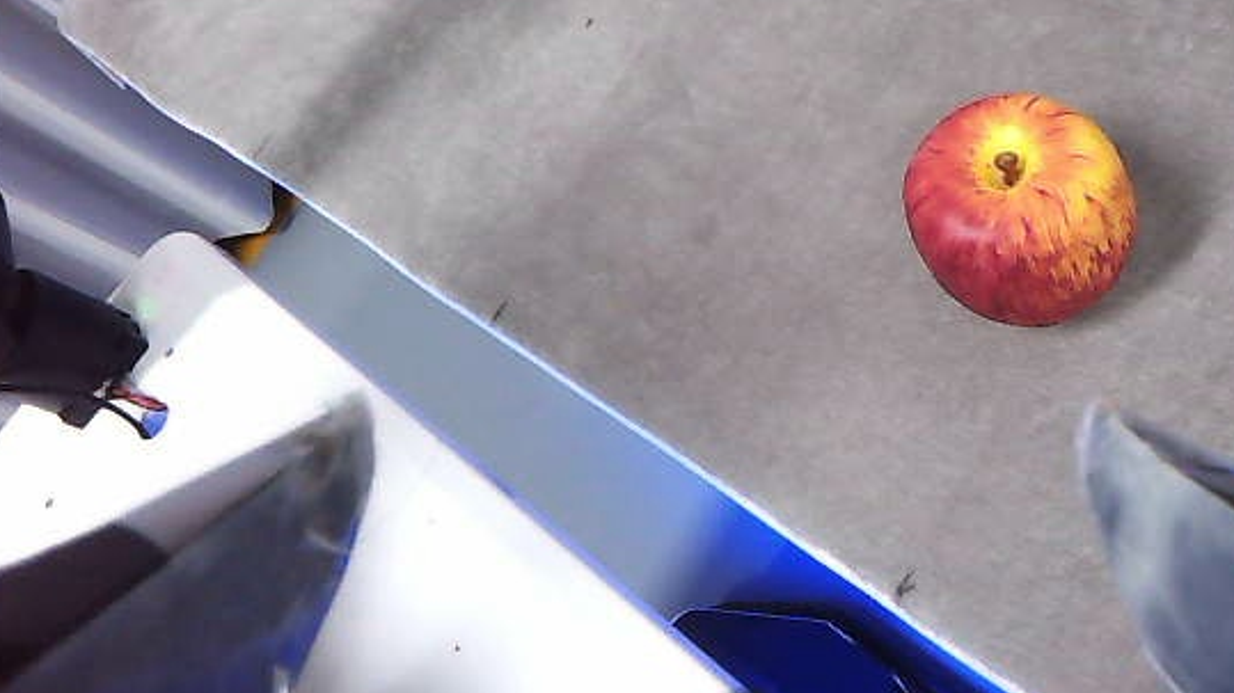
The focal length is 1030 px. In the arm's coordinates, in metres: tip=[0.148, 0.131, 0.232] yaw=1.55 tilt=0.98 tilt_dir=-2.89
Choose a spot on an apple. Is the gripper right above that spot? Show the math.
Apple: pixel (1019, 204)
Spot straight below the gripper: (999, 687)
Gap right in the picture ≈ 0.032 m
Gap up in the picture ≈ 0.123 m
Picture right, in the arm's axes = (cos(yaw), sin(yaw)) = (cos(1.55), sin(1.55)) = (0.021, 1.000)
Picture up, in the arm's axes = (-sin(yaw), cos(yaw)) = (-1.000, 0.021)
Move = gap right × picture right + gap up × picture up = 0.032 × (0.021, 1.000) + 0.123 × (-1.000, 0.021) = (-0.122, 0.035) m
New position = tip + move = (0.148, 0.131) + (-0.122, 0.035) = (0.026, 0.166) m
Distance to move = √((-0.122)² + 0.035²) = 0.127 m
Lined up (within 0.02 m)? 0.127 ≥ 0.02, so no
